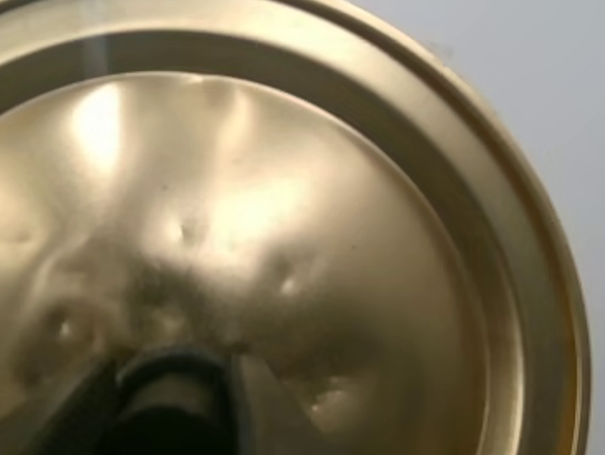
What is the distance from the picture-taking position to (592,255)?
39.9cm

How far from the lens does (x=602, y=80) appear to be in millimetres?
404

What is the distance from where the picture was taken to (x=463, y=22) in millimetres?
417

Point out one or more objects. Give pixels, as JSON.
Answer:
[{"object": "lid", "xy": [151, 192]}]

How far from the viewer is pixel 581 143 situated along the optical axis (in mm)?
399

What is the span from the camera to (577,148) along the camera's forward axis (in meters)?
0.399

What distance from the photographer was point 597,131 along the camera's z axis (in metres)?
0.399

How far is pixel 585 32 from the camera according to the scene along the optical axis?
41.1 centimetres

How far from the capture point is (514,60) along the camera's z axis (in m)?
0.409
